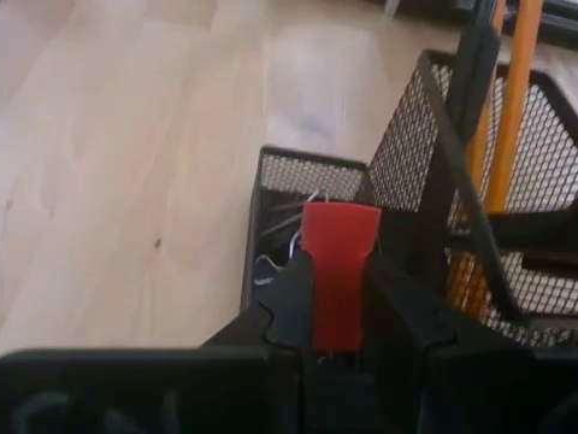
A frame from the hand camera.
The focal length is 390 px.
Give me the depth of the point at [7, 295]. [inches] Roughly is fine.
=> roughly 7 in
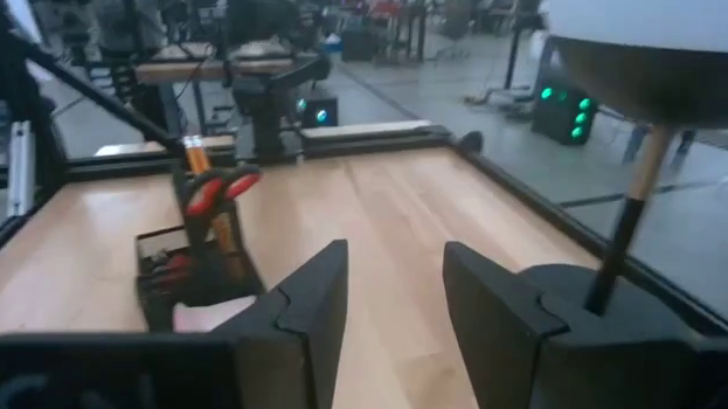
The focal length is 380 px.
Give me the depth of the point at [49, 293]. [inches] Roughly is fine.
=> roughly 16 in
